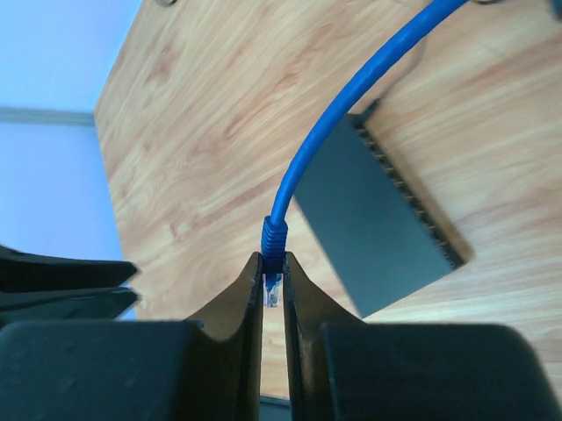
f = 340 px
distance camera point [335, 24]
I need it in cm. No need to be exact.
32 cm.
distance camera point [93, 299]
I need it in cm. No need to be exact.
22 cm.
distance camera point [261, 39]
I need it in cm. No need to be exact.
40 cm.
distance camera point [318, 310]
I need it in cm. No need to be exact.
8 cm.
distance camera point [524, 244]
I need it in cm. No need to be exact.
23 cm.
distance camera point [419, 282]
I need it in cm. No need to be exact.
26 cm.
